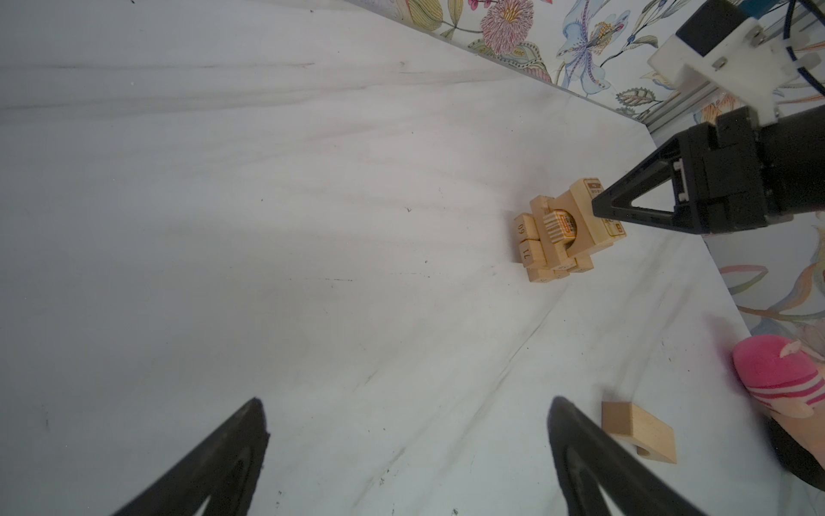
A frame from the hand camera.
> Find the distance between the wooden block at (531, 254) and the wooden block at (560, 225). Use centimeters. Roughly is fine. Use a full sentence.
In the real scene, the wooden block at (531, 254) and the wooden block at (560, 225) are separated by 4 cm, point to point.
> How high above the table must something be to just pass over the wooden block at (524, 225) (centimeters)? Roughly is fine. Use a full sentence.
The top of the wooden block at (524, 225) is 3 cm above the table.
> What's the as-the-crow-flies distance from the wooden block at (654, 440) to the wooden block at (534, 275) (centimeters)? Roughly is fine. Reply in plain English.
Straight-line distance, the wooden block at (654, 440) to the wooden block at (534, 275): 17 cm.
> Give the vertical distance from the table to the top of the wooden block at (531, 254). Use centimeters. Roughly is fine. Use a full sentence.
The top of the wooden block at (531, 254) is 3 cm above the table.
